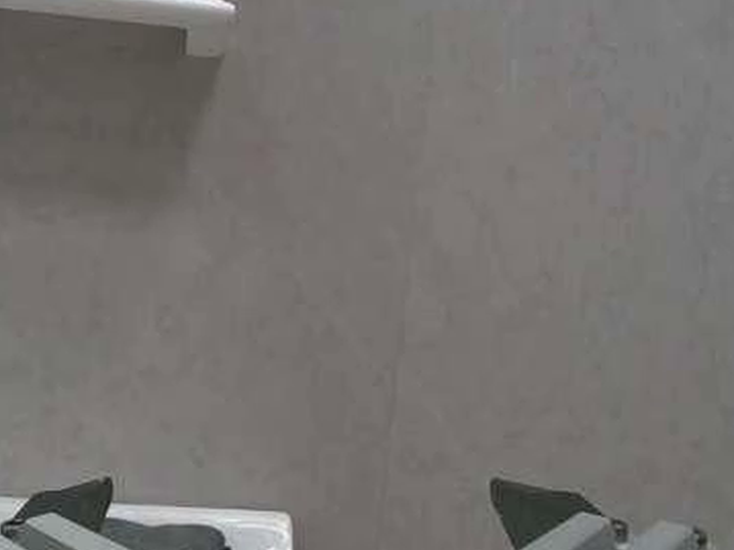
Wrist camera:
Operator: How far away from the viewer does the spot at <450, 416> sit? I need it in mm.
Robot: The depth is 678 millimetres.
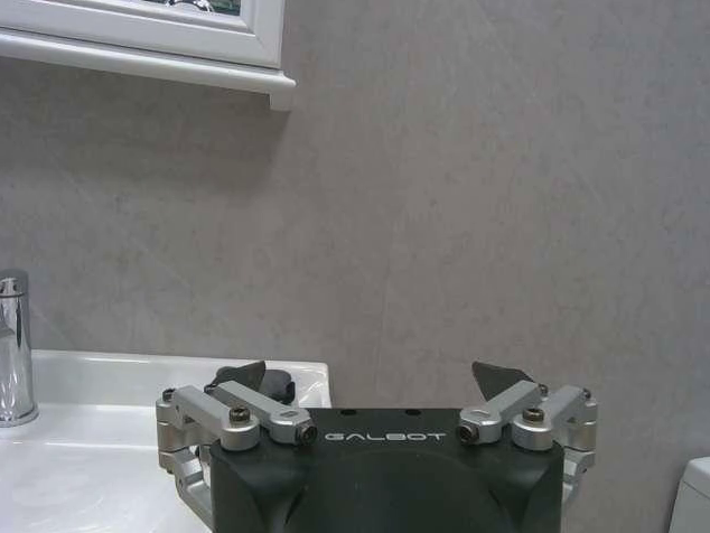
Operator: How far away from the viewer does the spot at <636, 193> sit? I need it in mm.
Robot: The depth is 705 millimetres.
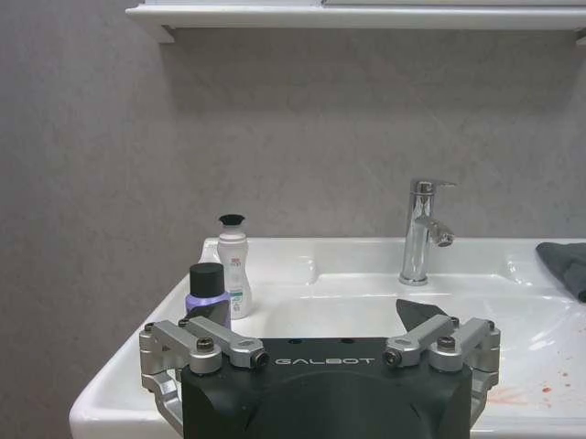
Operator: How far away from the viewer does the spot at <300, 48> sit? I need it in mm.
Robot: The depth is 646 millimetres.
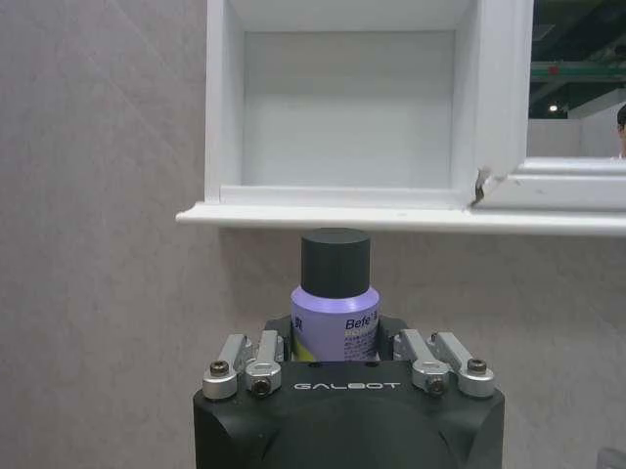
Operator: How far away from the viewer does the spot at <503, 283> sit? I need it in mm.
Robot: The depth is 483 millimetres.
